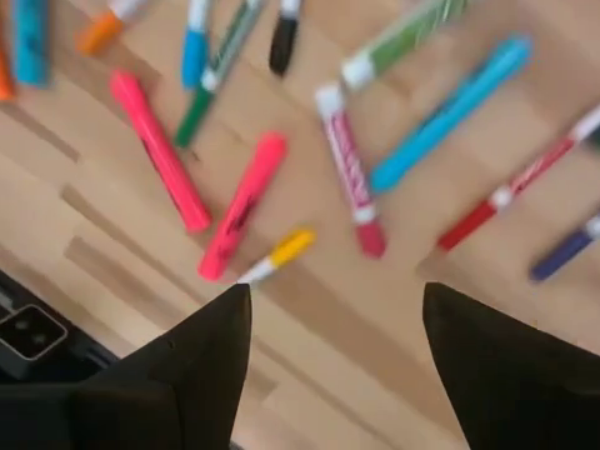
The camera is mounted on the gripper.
How far into the scene is point (136,311), counting from the camera? Reply in plain English. Answer: Around 34.0 centimeters.
Tell me how far into the scene point (538,424) sits, measured from the camera. Reply in plain English. Answer: Maybe 6.3 centimeters.
Would you say point (108,304) lies more than 56 centimeters from where the camera is? Answer: No
Report the point-to-point distance between point (409,71) and point (470,243). Reply in plain English. Answer: ~12.0 centimeters
I want to know how far point (414,40) is from point (538,424). Reply in plain English. Answer: It comes to 23.4 centimeters.
What distance separates point (31,93) from the camera? Reply in plain English. Answer: It's about 30.2 centimeters away.
Distance between point (108,304) and point (136,311) please
Reply in plain English. Answer: I'd say 2.7 centimeters.
please estimate depth for point (409,71)
Reply in plain English. Answer: Looks like 25.4 centimeters.
